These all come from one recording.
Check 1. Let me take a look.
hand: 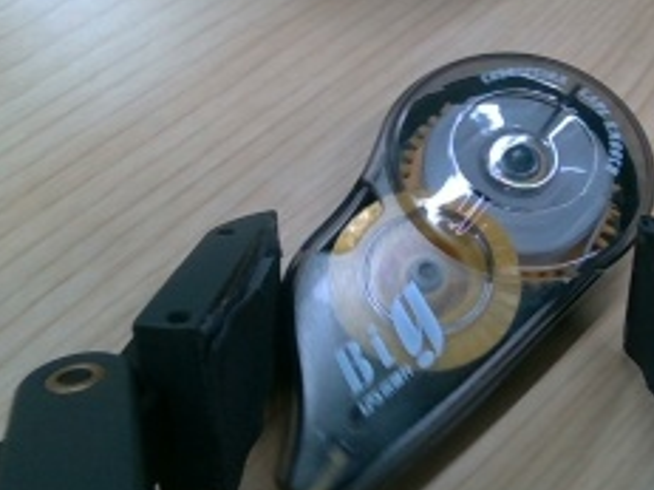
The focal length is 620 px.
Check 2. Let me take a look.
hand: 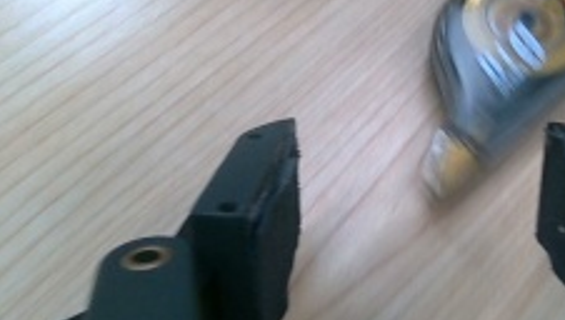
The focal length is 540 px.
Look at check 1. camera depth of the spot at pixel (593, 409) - 9.8 centimetres.
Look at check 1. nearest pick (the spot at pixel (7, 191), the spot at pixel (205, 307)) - The spot at pixel (205, 307).
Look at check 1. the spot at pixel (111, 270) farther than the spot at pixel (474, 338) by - 2.5 centimetres.
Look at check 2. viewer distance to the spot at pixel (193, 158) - 13.2 centimetres.
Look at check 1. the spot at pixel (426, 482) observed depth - 9.5 centimetres.
